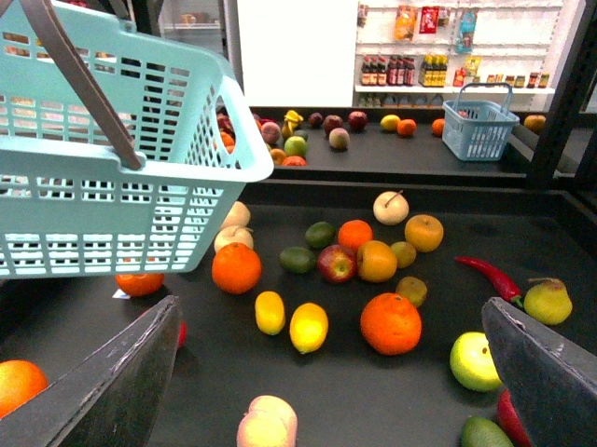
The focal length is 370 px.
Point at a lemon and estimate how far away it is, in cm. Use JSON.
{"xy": [310, 327], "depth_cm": 61.0}
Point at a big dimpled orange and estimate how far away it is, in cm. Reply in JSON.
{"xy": [392, 323], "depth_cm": 58.3}
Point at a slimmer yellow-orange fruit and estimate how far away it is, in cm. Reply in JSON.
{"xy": [269, 313], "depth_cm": 64.4}
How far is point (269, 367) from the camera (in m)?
0.600
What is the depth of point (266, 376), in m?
0.587
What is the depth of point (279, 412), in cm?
47.0
